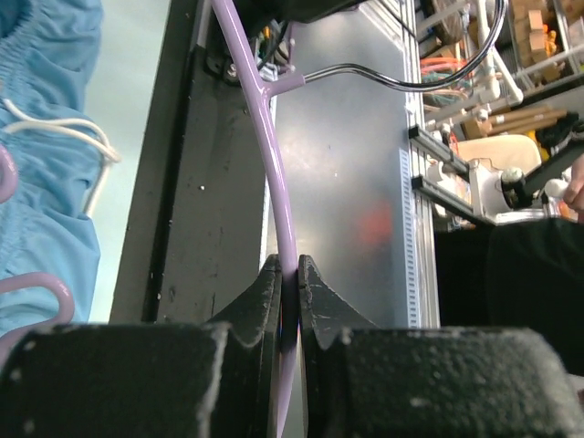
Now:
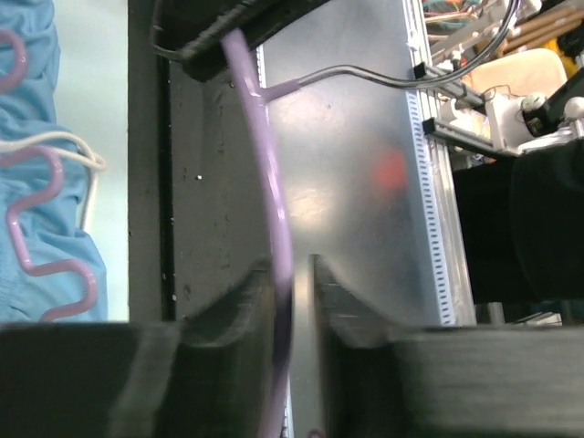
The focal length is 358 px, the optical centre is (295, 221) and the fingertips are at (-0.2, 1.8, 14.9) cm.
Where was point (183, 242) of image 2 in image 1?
[177, 245]
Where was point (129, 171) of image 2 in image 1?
[138, 169]
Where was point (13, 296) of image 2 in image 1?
[10, 260]
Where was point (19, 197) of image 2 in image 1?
[34, 171]
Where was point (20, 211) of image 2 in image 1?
[32, 184]
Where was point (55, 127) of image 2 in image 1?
[80, 115]
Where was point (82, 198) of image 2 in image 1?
[91, 184]
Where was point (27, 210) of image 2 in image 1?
[39, 185]
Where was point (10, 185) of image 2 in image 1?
[28, 159]
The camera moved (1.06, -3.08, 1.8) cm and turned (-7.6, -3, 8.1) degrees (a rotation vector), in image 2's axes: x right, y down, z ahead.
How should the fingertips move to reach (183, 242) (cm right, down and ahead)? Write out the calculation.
Same point in image 1: (177, 245)
Lens distortion: small
With the camera's turn undone = (177, 245) rotated by (7.6, 3, -8.1) degrees = (199, 212)
Parallax in y = 212 - 242 = -30 px
Pixels from centre = 212 - 221 = -9 px
Depth = (focal length * move down - pixels from centre * move ahead) / parallax = (358 * (-3.08) - (-9) * 1.8) / (-30) = (-1102.64 - (-16.2)) / (-30) = -1086.44 / (-30) = 36.2 cm
Right of the camera = (x - centre x) * depth / focal length = (183 - 295) * 36.2 / 358 = -11.3 cm
Down from the camera = (y - centre y) * depth / focal length = (242 - 221) * 36.2 / 358 = 2.1 cm
From the fingertips = (right, down, depth) - fingertips = (-11.3, 2.1, 36.2) - (-0.2, 1.8, 14.9) = (-11.1, 0.3, 21.3) cm
Between the fingers? no
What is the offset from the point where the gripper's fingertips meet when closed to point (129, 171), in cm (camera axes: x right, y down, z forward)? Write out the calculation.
Same point in image 1: (138, 169)
Lens distortion: small
With the camera's turn undone = (138, 169) rotated by (7.6, 3, -8.1) degrees = (147, 143)
Parallax in y = 143 - 171 = -28 px
Pixels from centre = 143 - 221 = -78 px
Depth = (focal length * move down - pixels from centre * move ahead) / parallax = (358 * (-3.08) - (-78) * 1.8) / (-28) = (-1102.64 - (-140.4)) / (-28) = -962.24 / (-28) = 34.4 cm
Right of the camera = (x - centre x) * depth / focal length = (129 - 295) * 34.4 / 358 = -16.0 cm
Down from the camera = (y - centre y) * depth / focal length = (171 - 221) * 34.4 / 358 = -4.8 cm
From the fingertips = (right, down, depth) - fingertips = (-16.0, -4.8, 34.4) - (-0.2, 1.8, 14.9) = (-15.8, -6.6, 19.5) cm
Between the fingers? no
